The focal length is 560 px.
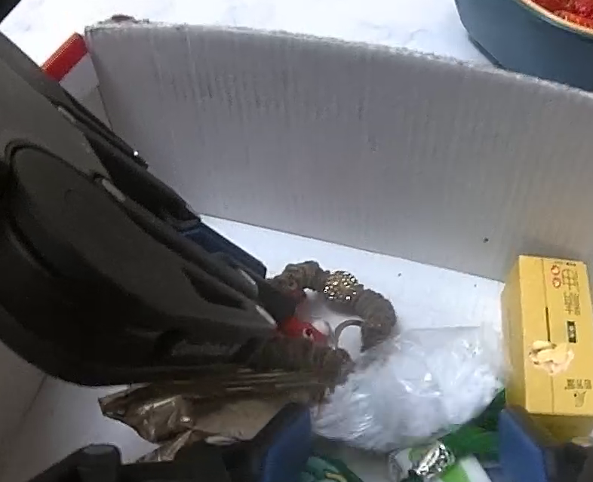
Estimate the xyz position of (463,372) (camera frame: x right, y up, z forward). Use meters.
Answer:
(0.048, -0.038, 0.156)

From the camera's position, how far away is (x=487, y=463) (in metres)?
0.155

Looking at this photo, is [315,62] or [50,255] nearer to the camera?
[50,255]

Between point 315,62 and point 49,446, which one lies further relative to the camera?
point 49,446

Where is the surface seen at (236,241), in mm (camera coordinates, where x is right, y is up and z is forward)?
(-30, 0, 276)

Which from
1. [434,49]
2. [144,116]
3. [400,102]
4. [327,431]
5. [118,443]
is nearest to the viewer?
[327,431]

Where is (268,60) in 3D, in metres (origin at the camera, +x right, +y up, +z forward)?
(-0.012, 0.068, 0.205)

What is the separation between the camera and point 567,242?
0.213m

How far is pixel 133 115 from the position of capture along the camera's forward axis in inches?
9.77

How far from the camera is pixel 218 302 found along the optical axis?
0.399ft

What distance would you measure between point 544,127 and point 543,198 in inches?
1.35

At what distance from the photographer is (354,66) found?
193 millimetres

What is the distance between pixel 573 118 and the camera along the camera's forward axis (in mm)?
172

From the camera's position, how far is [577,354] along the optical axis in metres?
0.187

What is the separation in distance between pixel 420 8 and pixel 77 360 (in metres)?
0.401

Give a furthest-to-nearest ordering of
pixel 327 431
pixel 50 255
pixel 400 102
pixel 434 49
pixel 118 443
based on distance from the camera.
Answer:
pixel 434 49 → pixel 118 443 → pixel 400 102 → pixel 327 431 → pixel 50 255

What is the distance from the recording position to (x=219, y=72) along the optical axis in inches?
8.47

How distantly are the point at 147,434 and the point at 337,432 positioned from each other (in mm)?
66

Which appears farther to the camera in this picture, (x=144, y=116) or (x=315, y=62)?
(x=144, y=116)

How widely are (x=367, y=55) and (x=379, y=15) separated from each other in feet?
0.799

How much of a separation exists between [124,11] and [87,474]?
449 millimetres

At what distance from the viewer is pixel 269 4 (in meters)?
0.424

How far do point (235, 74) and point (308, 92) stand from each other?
0.030m
